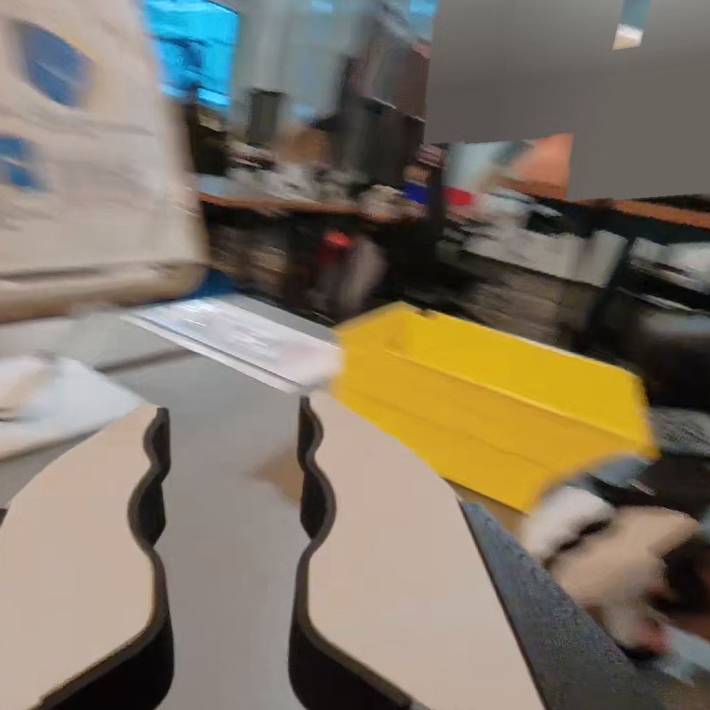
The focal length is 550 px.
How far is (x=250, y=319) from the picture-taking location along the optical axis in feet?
2.94

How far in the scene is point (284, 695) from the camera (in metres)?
0.27

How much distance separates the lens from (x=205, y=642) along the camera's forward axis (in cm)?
28.6

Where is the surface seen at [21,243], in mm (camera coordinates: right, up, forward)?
(-236, 77, 365)

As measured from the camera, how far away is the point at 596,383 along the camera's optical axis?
2.197 ft

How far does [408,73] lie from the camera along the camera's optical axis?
4.781 feet

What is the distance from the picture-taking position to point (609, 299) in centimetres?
180.1

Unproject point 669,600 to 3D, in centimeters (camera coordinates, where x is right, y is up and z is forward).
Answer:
(17.2, -14.4, 34.1)

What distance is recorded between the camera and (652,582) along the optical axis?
309 mm

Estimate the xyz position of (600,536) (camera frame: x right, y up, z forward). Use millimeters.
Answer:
(123, -99, 313)

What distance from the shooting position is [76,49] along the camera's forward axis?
0.43 meters

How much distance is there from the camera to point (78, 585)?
68 mm
